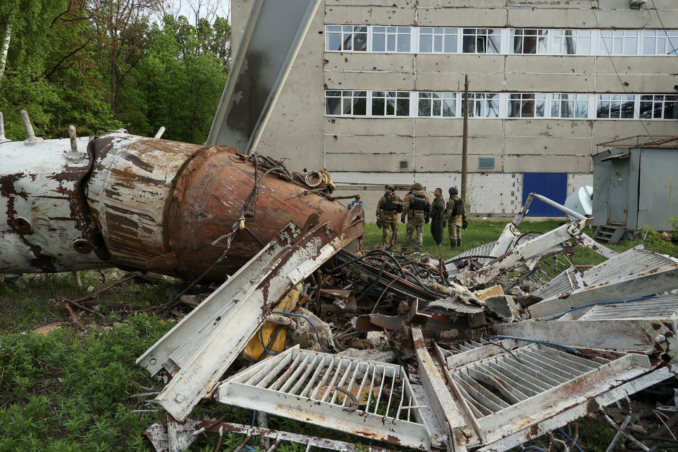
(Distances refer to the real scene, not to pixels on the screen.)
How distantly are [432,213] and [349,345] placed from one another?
24.9 ft

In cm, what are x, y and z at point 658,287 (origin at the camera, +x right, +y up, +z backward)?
(245, -47, -330)

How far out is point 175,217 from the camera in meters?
4.14

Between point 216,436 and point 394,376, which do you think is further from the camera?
point 394,376

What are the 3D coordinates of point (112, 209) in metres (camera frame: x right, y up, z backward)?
(-2.24, 0.16, -4.25)

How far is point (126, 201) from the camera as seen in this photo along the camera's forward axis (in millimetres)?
4207

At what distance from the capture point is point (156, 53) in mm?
23781

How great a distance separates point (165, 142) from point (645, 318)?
4562 millimetres

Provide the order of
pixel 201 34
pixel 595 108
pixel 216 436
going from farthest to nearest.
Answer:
pixel 201 34
pixel 595 108
pixel 216 436

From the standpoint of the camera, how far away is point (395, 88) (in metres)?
19.6

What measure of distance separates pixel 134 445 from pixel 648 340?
9.73ft

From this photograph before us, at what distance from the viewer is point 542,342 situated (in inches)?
122

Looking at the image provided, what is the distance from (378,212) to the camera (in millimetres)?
11266

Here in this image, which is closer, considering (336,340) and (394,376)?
(394,376)

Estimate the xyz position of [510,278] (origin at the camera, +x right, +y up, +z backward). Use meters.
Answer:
(2.23, -0.69, -5.61)

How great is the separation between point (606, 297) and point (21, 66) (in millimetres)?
14378

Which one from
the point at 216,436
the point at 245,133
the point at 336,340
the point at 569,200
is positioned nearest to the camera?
the point at 216,436

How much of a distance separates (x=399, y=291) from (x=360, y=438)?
1.80 m

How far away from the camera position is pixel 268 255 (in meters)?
3.53

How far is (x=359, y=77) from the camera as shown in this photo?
19.6 metres

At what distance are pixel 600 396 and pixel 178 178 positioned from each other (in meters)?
3.79

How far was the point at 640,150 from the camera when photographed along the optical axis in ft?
36.0

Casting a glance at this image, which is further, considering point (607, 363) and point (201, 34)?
point (201, 34)
